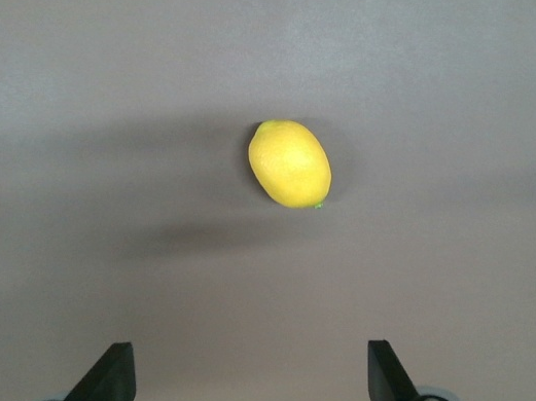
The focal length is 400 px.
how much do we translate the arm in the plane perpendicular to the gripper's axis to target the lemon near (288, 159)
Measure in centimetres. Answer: You'd go 2 cm right and 7 cm up.
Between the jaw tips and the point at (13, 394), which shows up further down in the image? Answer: The point at (13, 394) is further down in the image.
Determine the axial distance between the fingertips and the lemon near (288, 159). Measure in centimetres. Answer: Around 18 cm forward.
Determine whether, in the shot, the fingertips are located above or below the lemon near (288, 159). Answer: In the shot, the fingertips are below the lemon near (288, 159).
